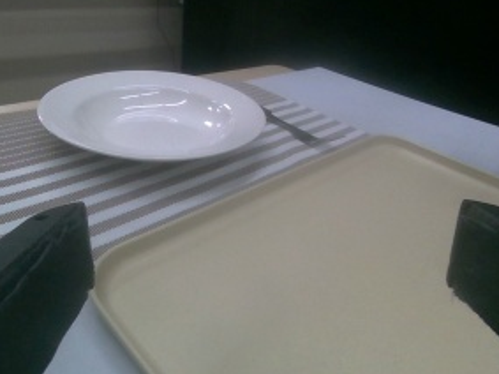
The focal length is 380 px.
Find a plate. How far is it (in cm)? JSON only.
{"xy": [138, 115], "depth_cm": 41.5}
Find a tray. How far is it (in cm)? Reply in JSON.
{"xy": [275, 302], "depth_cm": 22.7}
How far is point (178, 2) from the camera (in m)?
1.745
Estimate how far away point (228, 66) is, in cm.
148.8
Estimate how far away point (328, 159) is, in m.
0.376
